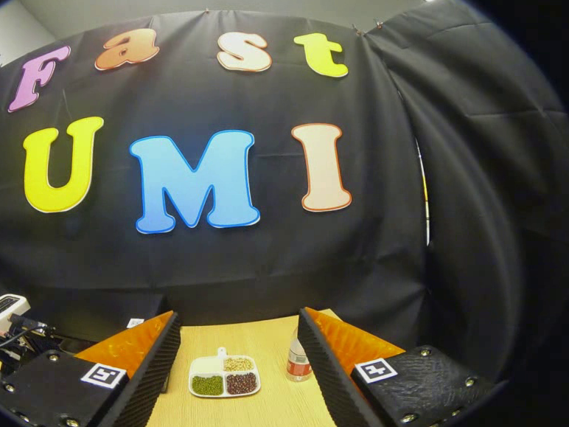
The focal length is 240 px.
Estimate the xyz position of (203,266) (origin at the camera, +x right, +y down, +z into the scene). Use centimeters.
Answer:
(-21.9, 16.7, 60.2)

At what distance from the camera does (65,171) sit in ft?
1.46

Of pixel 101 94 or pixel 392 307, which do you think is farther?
pixel 392 307

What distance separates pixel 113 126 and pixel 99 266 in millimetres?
469

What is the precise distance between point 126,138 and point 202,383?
0.73 m

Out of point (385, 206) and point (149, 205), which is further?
point (385, 206)

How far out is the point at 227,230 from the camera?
61.2cm

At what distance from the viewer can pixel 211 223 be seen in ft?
1.96

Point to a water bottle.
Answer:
(297, 368)

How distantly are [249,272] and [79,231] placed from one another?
520mm

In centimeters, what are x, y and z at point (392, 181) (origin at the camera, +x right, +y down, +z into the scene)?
(36.0, -11.5, 71.3)

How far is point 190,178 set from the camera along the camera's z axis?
56.9 centimetres

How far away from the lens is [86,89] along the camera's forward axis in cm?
43.5

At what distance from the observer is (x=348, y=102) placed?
2.243 ft

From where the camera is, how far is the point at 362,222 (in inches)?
28.24

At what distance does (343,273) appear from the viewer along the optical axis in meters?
0.72

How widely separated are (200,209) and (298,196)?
0.888 feet

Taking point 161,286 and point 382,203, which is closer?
point 161,286
